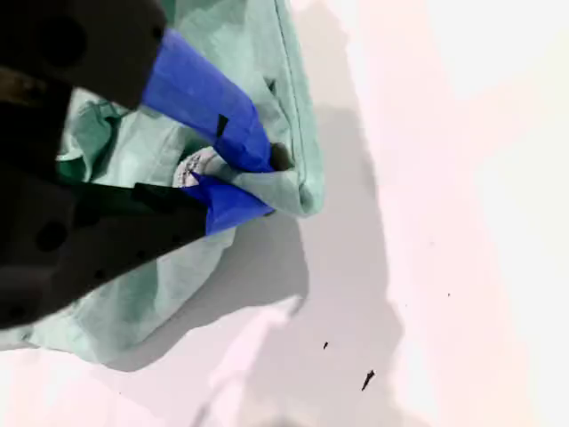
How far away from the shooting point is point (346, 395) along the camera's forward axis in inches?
4.88

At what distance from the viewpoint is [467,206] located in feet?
0.377

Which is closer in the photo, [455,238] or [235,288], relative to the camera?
[455,238]

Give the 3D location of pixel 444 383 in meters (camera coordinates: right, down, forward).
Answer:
(0.049, 0.052, 0.109)

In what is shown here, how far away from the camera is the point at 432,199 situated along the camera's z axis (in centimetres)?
12.1

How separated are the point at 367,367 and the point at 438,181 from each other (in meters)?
0.070

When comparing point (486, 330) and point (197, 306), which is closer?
point (486, 330)

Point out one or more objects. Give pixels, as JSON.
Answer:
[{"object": "tshirt", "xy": [141, 302]}]

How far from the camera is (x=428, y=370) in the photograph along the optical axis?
0.368 feet

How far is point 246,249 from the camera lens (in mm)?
158

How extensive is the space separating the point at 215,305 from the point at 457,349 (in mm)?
102

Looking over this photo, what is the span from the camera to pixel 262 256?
0.502ft

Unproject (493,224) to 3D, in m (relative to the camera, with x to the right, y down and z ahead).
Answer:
(0.065, 0.002, 0.110)

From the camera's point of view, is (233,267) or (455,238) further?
(233,267)

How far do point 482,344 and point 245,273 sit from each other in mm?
94

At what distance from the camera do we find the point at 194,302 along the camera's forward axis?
170 millimetres

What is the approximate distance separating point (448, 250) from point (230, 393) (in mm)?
107

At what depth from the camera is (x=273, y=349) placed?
0.143 m
